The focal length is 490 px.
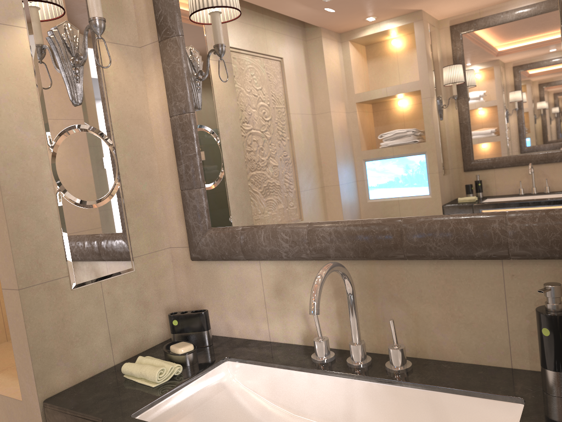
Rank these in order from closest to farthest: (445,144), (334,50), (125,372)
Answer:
(445,144), (334,50), (125,372)

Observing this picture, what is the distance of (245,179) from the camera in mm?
1351

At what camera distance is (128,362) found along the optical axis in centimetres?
129

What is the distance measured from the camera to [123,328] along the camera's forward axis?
142 centimetres

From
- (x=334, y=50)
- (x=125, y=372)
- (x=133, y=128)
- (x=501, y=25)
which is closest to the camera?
(x=501, y=25)

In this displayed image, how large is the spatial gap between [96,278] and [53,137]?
1.29 ft

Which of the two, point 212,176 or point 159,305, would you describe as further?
point 159,305

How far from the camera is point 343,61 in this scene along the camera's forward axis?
1142mm

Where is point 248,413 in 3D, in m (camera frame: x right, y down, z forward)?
(-0.08, 0.50, 1.20)

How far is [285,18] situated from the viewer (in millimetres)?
1211

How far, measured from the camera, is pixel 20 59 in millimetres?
1211

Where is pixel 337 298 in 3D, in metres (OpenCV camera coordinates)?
(0.15, 0.23, 1.27)

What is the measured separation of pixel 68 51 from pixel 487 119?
1060mm

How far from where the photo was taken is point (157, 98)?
152 cm

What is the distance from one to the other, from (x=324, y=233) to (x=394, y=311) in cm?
25

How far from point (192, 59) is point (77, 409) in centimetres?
96

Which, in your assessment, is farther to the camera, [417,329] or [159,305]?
[159,305]

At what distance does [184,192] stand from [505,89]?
0.90 m

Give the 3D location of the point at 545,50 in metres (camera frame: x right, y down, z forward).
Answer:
(0.50, -0.30, 0.92)

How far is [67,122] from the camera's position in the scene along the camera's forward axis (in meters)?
1.30

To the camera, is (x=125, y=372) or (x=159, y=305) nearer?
(x=125, y=372)

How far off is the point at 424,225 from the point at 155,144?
0.90 metres

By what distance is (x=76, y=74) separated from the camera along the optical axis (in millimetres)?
1312
